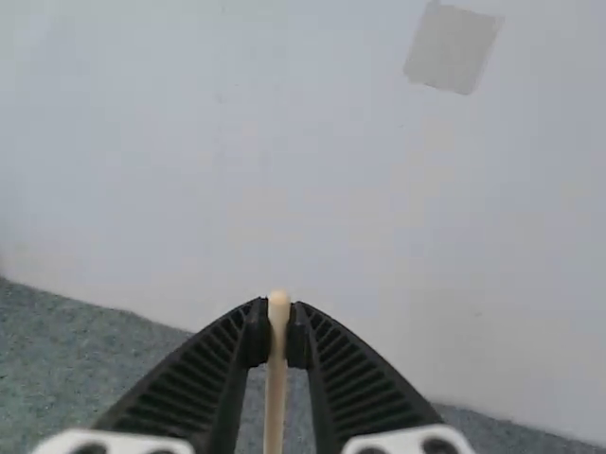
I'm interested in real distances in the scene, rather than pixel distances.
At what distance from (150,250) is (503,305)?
1.268ft

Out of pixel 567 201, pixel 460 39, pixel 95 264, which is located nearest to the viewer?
pixel 460 39

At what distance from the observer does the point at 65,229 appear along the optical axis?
1.685ft

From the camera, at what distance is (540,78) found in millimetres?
326

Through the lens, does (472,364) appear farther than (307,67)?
Yes

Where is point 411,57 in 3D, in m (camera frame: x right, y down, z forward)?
(0.078, -0.135, 0.339)

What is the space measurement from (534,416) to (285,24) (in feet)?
1.571

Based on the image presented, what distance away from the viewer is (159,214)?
0.469 metres

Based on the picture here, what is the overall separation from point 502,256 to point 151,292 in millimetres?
398

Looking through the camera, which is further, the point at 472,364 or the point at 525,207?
the point at 472,364

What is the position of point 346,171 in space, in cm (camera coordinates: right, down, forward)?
(3.1, -5.2, 39.5)

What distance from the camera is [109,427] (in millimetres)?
76

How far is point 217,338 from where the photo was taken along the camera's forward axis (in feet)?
0.352

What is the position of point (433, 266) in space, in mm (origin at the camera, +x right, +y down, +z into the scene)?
(118, 38, 418)

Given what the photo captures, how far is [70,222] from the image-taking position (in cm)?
50.7

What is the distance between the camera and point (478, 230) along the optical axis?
0.391 metres

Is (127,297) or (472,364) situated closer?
(472,364)

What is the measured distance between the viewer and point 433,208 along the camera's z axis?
0.391 m

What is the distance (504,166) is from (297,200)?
0.614ft

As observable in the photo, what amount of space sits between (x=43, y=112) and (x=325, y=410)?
1.589 ft

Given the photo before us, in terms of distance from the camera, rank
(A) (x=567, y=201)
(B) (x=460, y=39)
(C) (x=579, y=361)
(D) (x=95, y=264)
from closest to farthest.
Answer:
(B) (x=460, y=39)
(A) (x=567, y=201)
(C) (x=579, y=361)
(D) (x=95, y=264)

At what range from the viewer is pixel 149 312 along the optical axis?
1.778 feet

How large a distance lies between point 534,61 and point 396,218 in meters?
0.167
